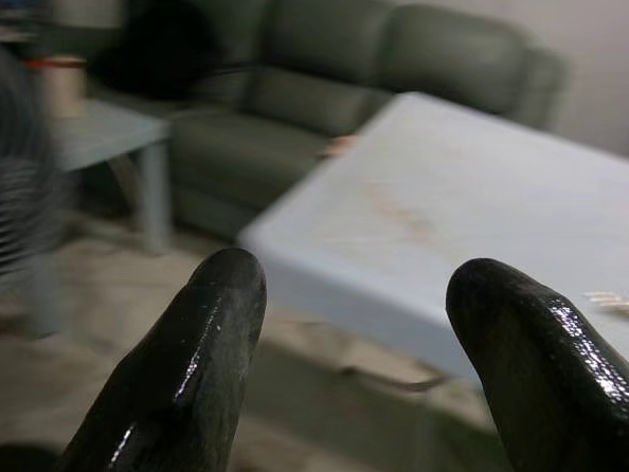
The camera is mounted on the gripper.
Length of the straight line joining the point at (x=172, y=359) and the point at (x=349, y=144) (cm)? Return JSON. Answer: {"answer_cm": 51.3}
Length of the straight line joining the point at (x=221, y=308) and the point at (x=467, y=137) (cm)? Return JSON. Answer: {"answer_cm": 75.6}
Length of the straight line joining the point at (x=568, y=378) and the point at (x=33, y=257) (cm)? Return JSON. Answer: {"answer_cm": 51.0}
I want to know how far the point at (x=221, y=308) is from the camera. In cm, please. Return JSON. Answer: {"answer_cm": 7.2}
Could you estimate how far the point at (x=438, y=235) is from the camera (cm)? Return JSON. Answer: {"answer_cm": 37.7}
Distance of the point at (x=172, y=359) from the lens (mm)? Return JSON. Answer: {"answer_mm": 62}
